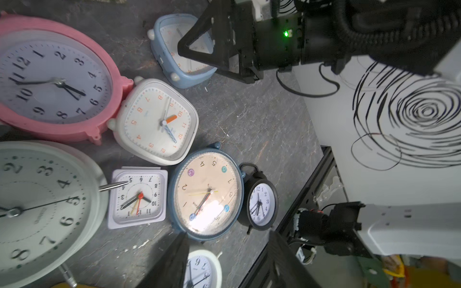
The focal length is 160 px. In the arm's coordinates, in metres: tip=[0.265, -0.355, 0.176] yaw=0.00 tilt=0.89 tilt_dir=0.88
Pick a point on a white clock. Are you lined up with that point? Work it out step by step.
White clock: pixel (154, 126)
Going straight down, the gripper lands at: (161, 204)
Gap right in the picture: about -0.017 m
Gap up in the picture: about 0.090 m
Picture right, in the arm's axes = (cos(yaw), sin(yaw)) = (cos(0.00), sin(0.00)) = (1.000, 0.000)
Picture up, in the arm's axes = (-sin(yaw), cos(yaw)) = (0.000, 1.000)
Move = gap right * picture right + gap up * picture up = -0.017 * (1.000, 0.000) + 0.090 * (0.000, 1.000) = (-0.017, 0.090) m
Goal = tip + move = (0.265, -0.355) + (-0.017, 0.090) = (0.248, -0.265) m
Length of the move = sqrt((-0.017)^2 + 0.090^2) = 0.092 m
Lined up (within 0.02 m)? 0.092 >= 0.02, so no
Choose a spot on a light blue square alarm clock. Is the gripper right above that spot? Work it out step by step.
Light blue square alarm clock: pixel (186, 72)
Going straight down, the gripper lands at: (161, 204)
Gap right in the picture: about 0.024 m
Gap up in the picture: about 0.179 m
Picture right, in the arm's axes = (cos(yaw), sin(yaw)) = (cos(0.00), sin(0.00)) = (1.000, 0.000)
Picture up, in the arm's axes = (-sin(yaw), cos(yaw)) = (0.000, 1.000)
Move = gap right * picture right + gap up * picture up = 0.024 * (1.000, 0.000) + 0.179 * (0.000, 1.000) = (0.024, 0.179) m
Goal = tip + move = (0.265, -0.355) + (0.024, 0.179) = (0.289, -0.176) m
Length of the move = sqrt(0.024^2 + 0.179^2) = 0.181 m
Lined up (within 0.02 m)? 0.181 >= 0.02, so no
